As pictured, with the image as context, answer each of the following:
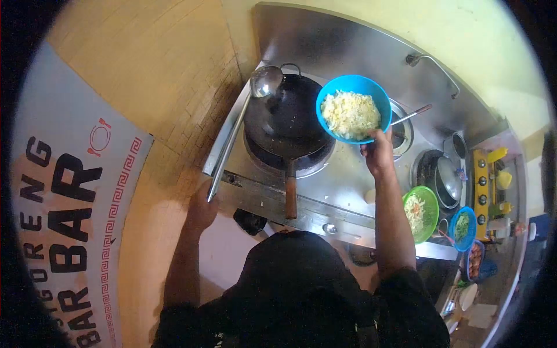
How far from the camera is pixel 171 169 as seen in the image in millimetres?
776

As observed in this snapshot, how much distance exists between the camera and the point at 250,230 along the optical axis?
1129 millimetres

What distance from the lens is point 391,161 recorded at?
0.33m

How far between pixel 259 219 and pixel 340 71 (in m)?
0.99

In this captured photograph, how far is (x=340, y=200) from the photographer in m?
0.68

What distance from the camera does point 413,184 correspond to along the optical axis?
655 millimetres

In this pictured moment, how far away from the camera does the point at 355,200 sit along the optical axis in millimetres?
675

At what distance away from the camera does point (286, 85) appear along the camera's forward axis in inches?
26.60

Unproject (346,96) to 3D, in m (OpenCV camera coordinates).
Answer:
(0.158, -0.188, 0.396)

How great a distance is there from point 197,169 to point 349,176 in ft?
2.79

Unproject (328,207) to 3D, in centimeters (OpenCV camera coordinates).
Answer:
(17.6, 13.8, 66.9)

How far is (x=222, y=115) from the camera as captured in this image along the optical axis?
1087 mm

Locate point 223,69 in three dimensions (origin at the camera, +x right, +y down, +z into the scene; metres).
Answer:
(-0.340, -0.586, 0.858)

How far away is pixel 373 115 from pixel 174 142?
82.5cm

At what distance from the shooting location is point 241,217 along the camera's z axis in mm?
1112

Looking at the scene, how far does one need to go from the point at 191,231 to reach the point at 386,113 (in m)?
0.54

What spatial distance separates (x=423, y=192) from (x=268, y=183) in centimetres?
65.9

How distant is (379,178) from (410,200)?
1.458ft
